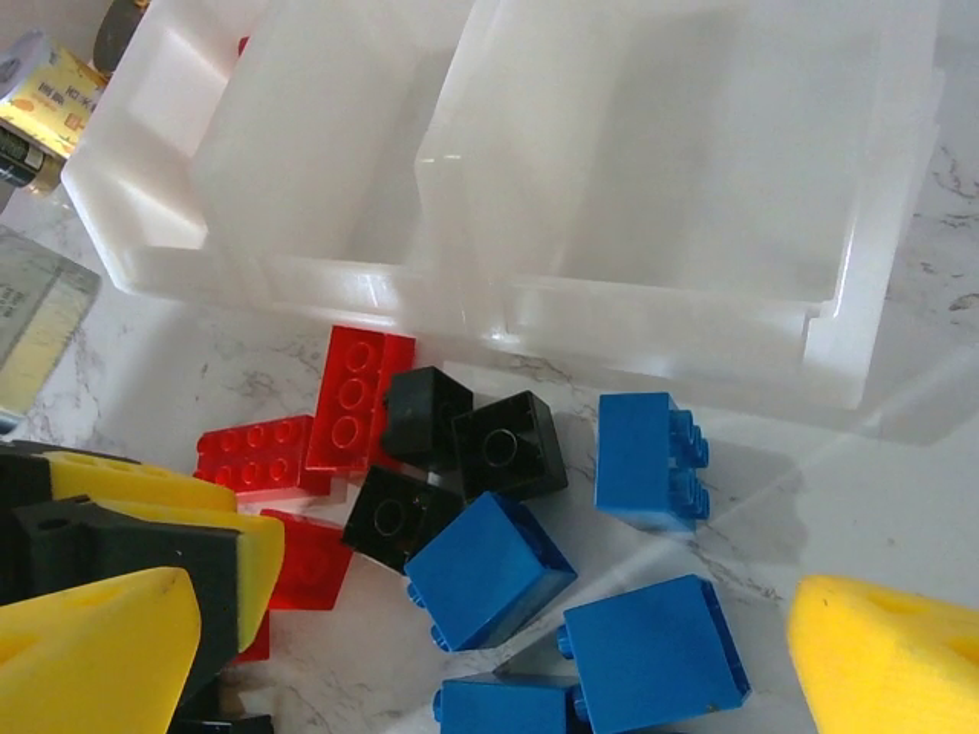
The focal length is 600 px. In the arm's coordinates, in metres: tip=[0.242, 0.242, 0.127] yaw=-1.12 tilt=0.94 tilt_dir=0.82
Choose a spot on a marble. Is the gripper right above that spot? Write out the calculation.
Marble: pixel (865, 493)
Where the gripper would land: (630, 621)
Error right in the picture ≈ 0.064 m
Error up in the picture ≈ 0.034 m
Picture right, in the arm's axes = (cos(yaw), sin(yaw)) = (cos(-1.12), sin(-1.12)) = (0.436, -0.900)
Picture up, in the arm's axes = (-sin(yaw), cos(yaw)) = (0.900, 0.436)
Move = error right × picture right + error up × picture up = 0.064 × (0.436, -0.900) + 0.034 × (0.900, 0.436) = (0.059, -0.043) m
Target = tip + move = (0.242, 0.242) + (0.059, -0.043) = (0.301, 0.199) m
Distance to move = √(0.059² + (-0.043)²) = 0.073 m
Lined up (within 0.02 m)? 0.073 ≥ 0.02, so no
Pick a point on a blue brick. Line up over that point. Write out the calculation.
Blue brick: pixel (481, 704)
Where the gripper would land: (630, 621)
Error right in the picture ≈ -0.044 m
Error up in the picture ≈ -0.022 m
Picture right, in the arm's axes = (cos(yaw), sin(yaw)) = (cos(-1.12), sin(-1.12)) = (0.436, -0.900)
Picture up, in the arm's axes = (-sin(yaw), cos(yaw)) = (0.900, 0.436)
Move = error right × picture right + error up × picture up = -0.044 × (0.436, -0.900) + (-0.022) × (0.900, 0.436) = (-0.039, 0.030) m
Target = tip + move = (0.242, 0.242) + (-0.039, 0.030) = (0.203, 0.272) m
Distance to move = √((-0.039)² + 0.030²) = 0.049 m
Lined up to begin with (within 0.02 m)? 0.049 ≥ 0.02, so no
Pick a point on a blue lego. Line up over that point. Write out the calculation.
Blue lego: pixel (491, 569)
Where the gripper would land: (630, 621)
Error right in the picture ≈ -0.040 m
Error up in the picture ≈ 0.015 m
Picture right, in the arm's axes = (cos(yaw), sin(yaw)) = (cos(-1.12), sin(-1.12)) = (0.436, -0.900)
Picture up, in the arm's axes = (-sin(yaw), cos(yaw)) = (0.900, 0.436)
Move = error right × picture right + error up × picture up = -0.040 × (0.436, -0.900) + 0.015 × (0.900, 0.436) = (-0.004, 0.043) m
Target = tip + move = (0.242, 0.242) + (-0.004, 0.043) = (0.238, 0.285) m
Distance to move = √((-0.004)² + 0.043²) = 0.043 m
Lined up to begin with (within 0.02 m)? 0.043 ≥ 0.02, so no
